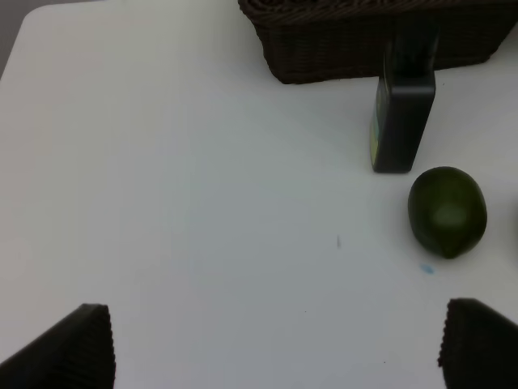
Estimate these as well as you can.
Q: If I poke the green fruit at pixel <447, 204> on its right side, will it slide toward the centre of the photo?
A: Yes
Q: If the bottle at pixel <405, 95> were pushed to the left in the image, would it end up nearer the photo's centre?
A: Yes
